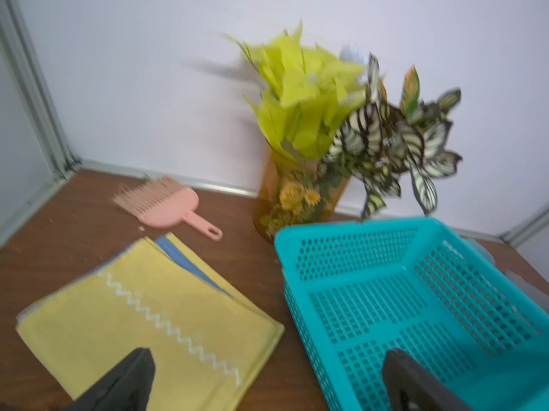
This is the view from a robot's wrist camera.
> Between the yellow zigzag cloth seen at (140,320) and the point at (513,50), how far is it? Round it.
I get 71 cm.
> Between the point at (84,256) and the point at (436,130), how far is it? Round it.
I get 49 cm.
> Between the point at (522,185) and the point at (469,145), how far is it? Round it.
I get 22 cm.
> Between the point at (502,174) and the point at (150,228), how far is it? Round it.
I get 80 cm.
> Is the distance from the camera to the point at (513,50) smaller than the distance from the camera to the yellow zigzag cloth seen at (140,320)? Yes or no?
no
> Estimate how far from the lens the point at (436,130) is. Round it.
Around 28 cm.
